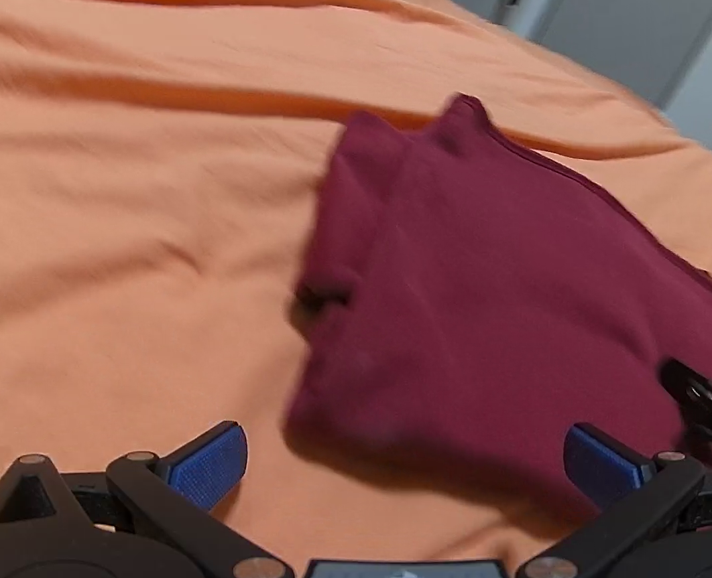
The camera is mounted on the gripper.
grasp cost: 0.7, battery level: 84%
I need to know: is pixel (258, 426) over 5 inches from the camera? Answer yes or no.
Yes
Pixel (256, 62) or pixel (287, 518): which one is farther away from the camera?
That would be pixel (256, 62).
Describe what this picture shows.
A dark maroon piece of clothing or cloth lies on a wrinkled orange sheet, with black gripper fingers with blue pads in the foreground.
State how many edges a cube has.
A cube has 12 edges.
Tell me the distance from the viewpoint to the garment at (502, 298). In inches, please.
Roughly 9.5 inches from the viewpoint.
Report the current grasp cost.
The grasp cost is 0.7.
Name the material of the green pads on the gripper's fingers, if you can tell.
The pads on the gripper's fingers are blue, not green, and I can't tell what they're made of.
